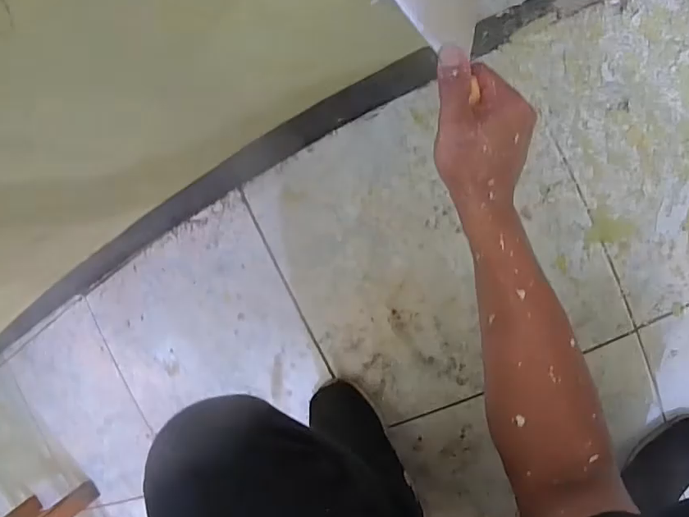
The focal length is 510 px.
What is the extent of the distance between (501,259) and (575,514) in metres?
0.19

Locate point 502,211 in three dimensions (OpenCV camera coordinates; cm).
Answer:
(11.4, -3.5, 35.2)

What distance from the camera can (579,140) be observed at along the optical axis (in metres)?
0.53

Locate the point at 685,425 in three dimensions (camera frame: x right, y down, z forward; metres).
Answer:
(0.436, 0.207, 0.509)

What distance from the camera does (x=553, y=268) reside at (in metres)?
0.57

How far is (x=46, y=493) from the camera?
1.03m

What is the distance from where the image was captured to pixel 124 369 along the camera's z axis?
0.82 metres

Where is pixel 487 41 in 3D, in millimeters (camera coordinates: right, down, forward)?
(158, -248, 516)

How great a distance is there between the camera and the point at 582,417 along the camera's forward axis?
321mm

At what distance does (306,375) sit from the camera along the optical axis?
27.16 inches

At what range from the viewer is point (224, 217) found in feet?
2.31

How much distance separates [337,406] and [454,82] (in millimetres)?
462

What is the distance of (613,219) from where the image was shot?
53.1 centimetres

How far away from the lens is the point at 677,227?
1.644 feet
